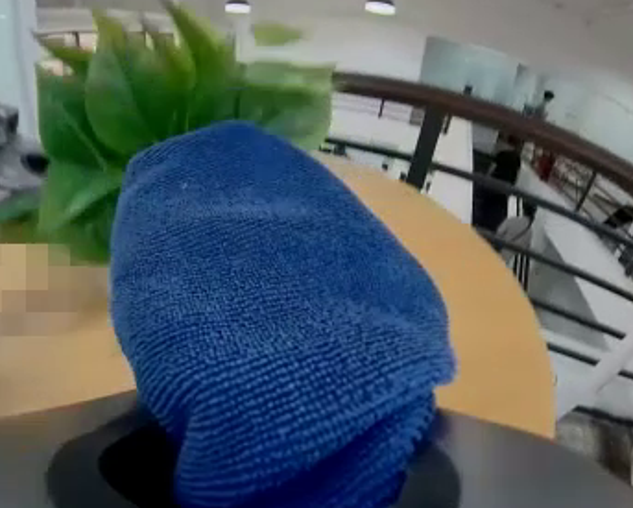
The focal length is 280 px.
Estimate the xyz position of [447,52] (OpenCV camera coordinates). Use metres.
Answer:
(2.513, -3.531, 4.301)

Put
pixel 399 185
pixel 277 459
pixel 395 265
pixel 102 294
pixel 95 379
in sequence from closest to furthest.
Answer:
pixel 277 459 < pixel 395 265 < pixel 95 379 < pixel 102 294 < pixel 399 185

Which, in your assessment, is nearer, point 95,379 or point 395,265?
point 395,265

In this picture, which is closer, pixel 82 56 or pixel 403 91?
pixel 82 56

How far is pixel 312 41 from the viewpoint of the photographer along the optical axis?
15.164ft

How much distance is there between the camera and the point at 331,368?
6.8 centimetres

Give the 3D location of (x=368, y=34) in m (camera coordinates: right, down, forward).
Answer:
(1.120, -3.993, 4.399)

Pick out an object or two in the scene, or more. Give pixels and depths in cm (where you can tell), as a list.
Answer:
- cloth (274, 300): 7.5 cm
- plant (161, 100)

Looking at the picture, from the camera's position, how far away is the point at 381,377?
68 mm

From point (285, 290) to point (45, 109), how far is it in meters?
0.177

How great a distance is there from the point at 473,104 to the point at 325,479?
954 mm

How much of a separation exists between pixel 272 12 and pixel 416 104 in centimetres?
550.4

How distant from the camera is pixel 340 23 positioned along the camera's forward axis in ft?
14.237

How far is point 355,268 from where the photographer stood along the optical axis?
0.084m

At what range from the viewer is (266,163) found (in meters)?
0.095

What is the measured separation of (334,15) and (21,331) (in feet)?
19.940

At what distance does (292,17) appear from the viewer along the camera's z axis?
14.173 feet

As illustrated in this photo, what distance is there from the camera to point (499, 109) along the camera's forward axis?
0.732m
